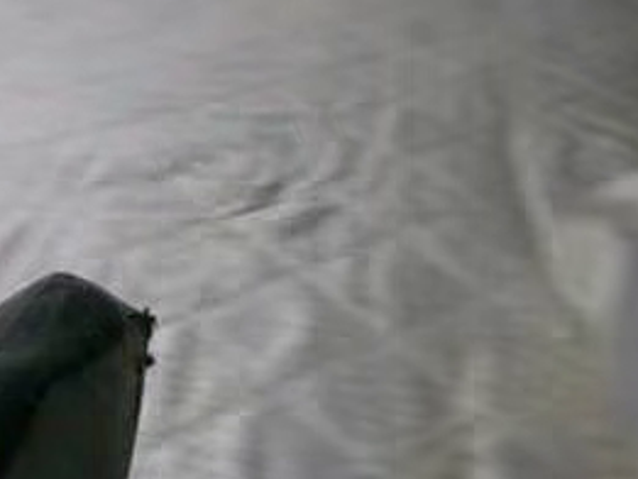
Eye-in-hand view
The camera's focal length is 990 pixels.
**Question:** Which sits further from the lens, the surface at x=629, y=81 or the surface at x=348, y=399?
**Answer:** As for the surface at x=348, y=399 and the surface at x=629, y=81, the farther away is the surface at x=629, y=81.

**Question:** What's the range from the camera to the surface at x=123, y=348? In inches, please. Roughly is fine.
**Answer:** Measured from the camera, the surface at x=123, y=348 is 4 inches away.

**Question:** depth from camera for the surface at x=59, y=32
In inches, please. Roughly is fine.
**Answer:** Relative to the camera, the surface at x=59, y=32 sits at a depth of 42 inches.

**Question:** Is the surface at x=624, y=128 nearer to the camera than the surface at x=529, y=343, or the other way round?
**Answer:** Checking the surface at x=529, y=343 against the surface at x=624, y=128, the one with less depth is the surface at x=529, y=343.

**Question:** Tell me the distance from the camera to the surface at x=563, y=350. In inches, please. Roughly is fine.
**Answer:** The camera sees the surface at x=563, y=350 at a depth of 26 inches.

